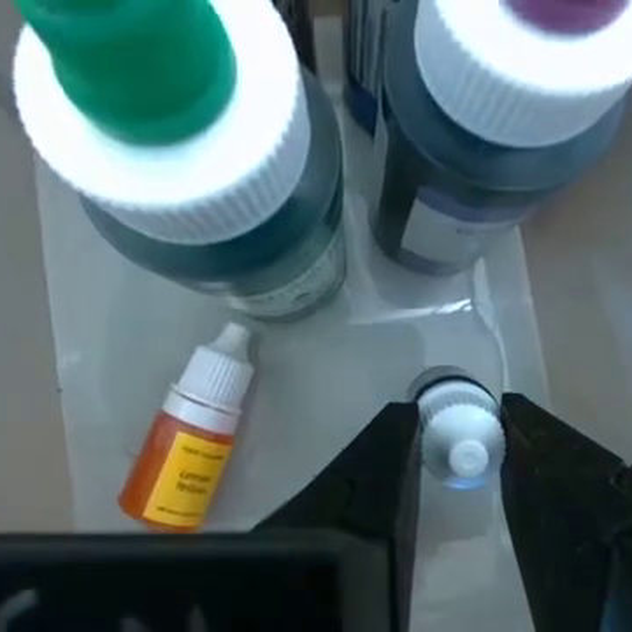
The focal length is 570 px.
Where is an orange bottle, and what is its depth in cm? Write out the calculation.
Pixel: (186, 446)
Edges: (161, 411), (232, 442)
Size in pixels = √((232 - 161)² + (442 - 411)²) = 77 px
True size ≈ 1.7 cm
Depth = focal length · true size / size in pixels = 570 · 1.7 / 77 = 12.6 cm
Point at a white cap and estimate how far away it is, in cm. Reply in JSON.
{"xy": [524, 81], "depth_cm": 5.8}
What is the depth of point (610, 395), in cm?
12.3
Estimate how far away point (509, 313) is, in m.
0.155
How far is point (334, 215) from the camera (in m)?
0.087
